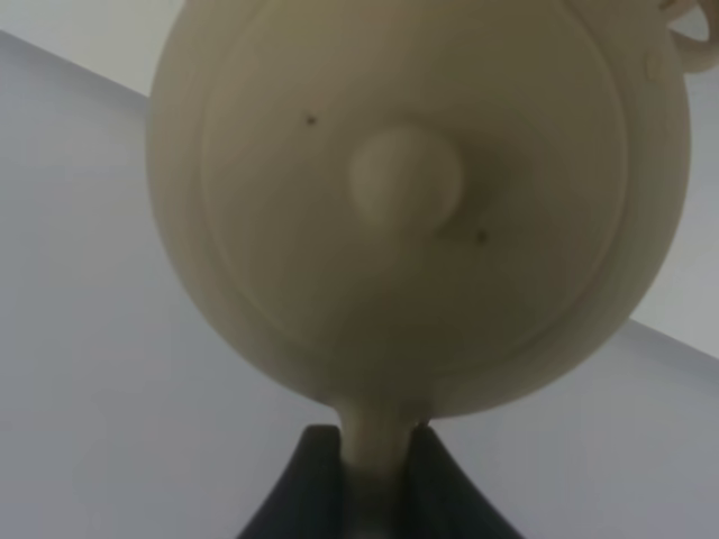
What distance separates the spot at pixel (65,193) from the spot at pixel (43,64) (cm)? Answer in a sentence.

A string stretched from the spot at pixel (65,193) to the spot at pixel (43,64) would measure 6.1 cm.

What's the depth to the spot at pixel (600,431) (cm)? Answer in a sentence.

From where the picture was taken, the spot at pixel (600,431) is about 31.7 cm away.

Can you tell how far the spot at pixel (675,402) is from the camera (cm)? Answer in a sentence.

From where the picture was taken, the spot at pixel (675,402) is about 30.6 cm away.

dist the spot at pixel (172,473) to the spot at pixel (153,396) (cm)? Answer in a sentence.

The distance from the spot at pixel (172,473) to the spot at pixel (153,396) is 4.2 cm.

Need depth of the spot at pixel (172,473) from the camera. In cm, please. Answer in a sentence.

The image puts the spot at pixel (172,473) at a depth of 35.6 cm.

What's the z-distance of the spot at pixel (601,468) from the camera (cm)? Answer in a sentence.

Looking through the camera, the spot at pixel (601,468) is about 32.0 cm away.

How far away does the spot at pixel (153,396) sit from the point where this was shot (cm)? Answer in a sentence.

From the viewpoint of this photo, the spot at pixel (153,396) is 35.0 cm away.

